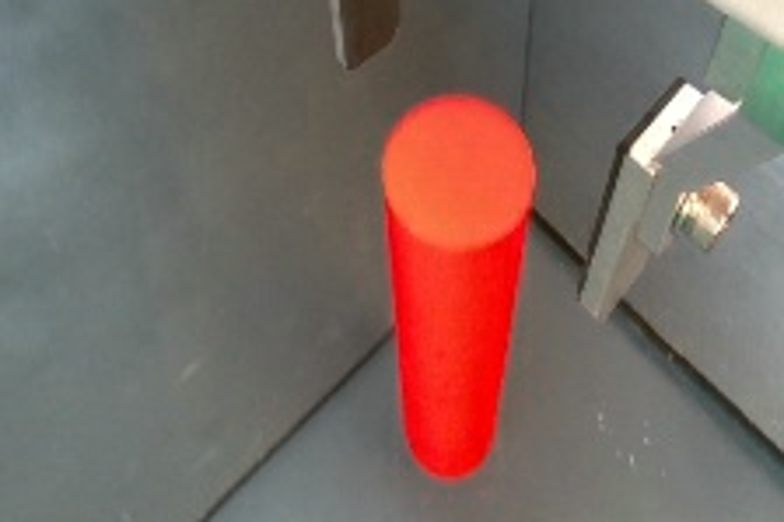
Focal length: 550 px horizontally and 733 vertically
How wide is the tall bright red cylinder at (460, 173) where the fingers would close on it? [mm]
The tall bright red cylinder at (460, 173): about 43 mm.
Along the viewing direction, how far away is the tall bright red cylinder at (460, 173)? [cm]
Depth: 17.8 cm.
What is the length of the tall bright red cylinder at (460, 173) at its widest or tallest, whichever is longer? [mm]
My estimate is 152 mm.
